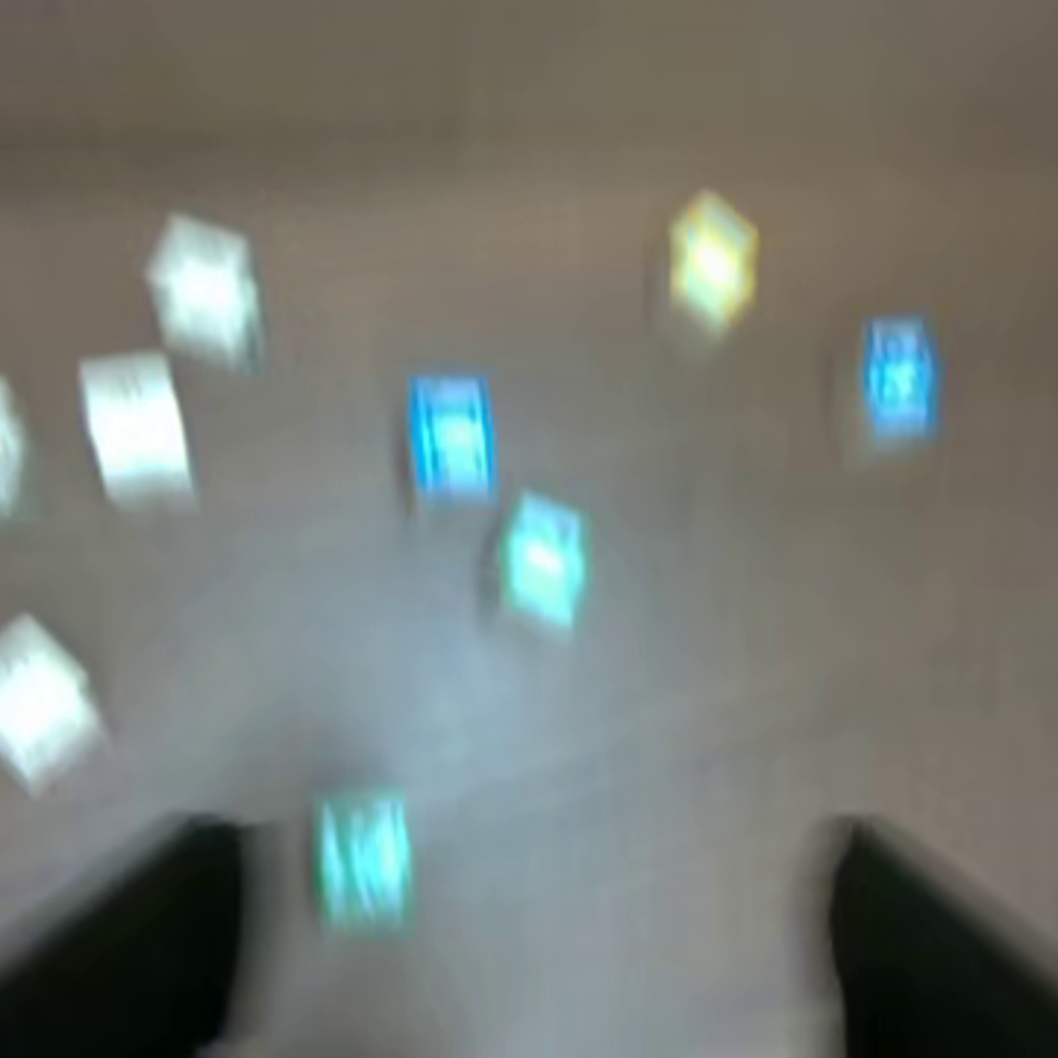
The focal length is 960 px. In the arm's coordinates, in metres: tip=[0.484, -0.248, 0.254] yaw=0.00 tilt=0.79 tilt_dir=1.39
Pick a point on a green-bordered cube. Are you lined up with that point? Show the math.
Green-bordered cube: pixel (542, 548)
Spot straight below the gripper: (377, 850)
Offset right in the picture ≈ 0.053 m
Offset up in the picture ≈ 0.105 m
Picture right, in the arm's axes = (cos(yaw), sin(yaw)) = (cos(0.00), sin(0.00)) = (1.000, 0.000)
Picture up, in the arm's axes = (-sin(yaw), cos(yaw)) = (0.000, 1.000)
Move = offset right * picture right + offset up * picture up = 0.053 * (1.000, 0.000) + 0.105 * (0.000, 1.000) = (0.053, 0.105) m
New position = tip + move = (0.484, -0.248) + (0.053, 0.105) = (0.537, -0.143) m
Length of the move = sqrt(0.053^2 + 0.105^2) = 0.118 m
Lined up (within 0.02 m)? 0.118 >= 0.02, so no
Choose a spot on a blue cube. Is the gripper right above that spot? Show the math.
Blue cube: pixel (451, 412)
Spot straight below the gripper: (377, 850)
Offset right in the picture ≈ 0.019 m
Offset up in the picture ≈ 0.153 m
Picture right, in the arm's axes = (cos(yaw), sin(yaw)) = (cos(0.00), sin(0.00)) = (1.000, 0.000)
Picture up, in the arm's axes = (-sin(yaw), cos(yaw)) = (0.000, 1.000)
Move = offset right * picture right + offset up * picture up = 0.019 * (1.000, 0.000) + 0.153 * (0.000, 1.000) = (0.019, 0.153) m
New position = tip + move = (0.484, -0.248) + (0.019, 0.153) = (0.503, -0.095) m
Length of the move = sqrt(0.019^2 + 0.153^2) = 0.154 m
Lined up (within 0.02 m)? 0.154 >= 0.02, so no
